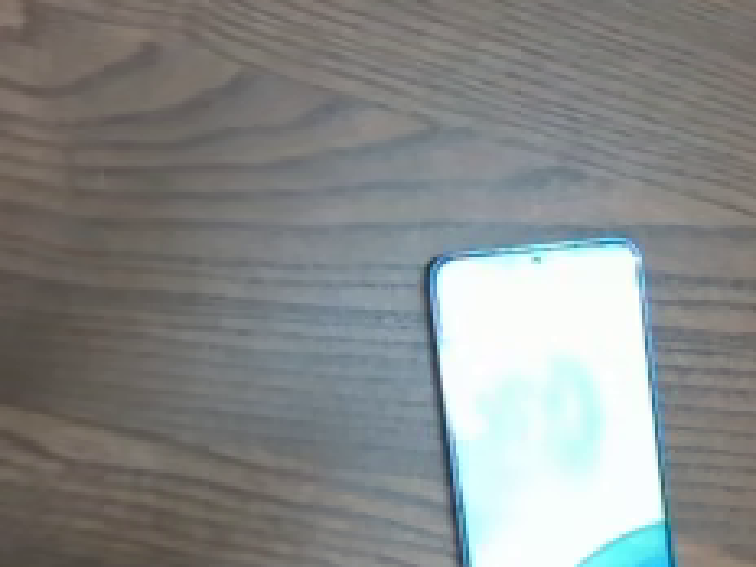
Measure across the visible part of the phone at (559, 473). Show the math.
Actual size ≈ 7.5 cm
Edges: (453, 485), (664, 462)
Size in the image = √((664 - 453)² + (485 - 462)²) = 212 px
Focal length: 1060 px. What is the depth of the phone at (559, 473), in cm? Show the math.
Distance = focal length × actual size / size in the image = 1060 × 7.5 / 212 = 37.5 cm
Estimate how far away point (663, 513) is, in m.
0.374
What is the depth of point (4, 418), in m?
0.324
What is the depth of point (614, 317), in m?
0.367
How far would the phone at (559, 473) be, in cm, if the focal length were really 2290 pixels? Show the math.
Distance = focal length × actual size / size in the image = 2290 × 7.5 / 212 = 81.0 cm
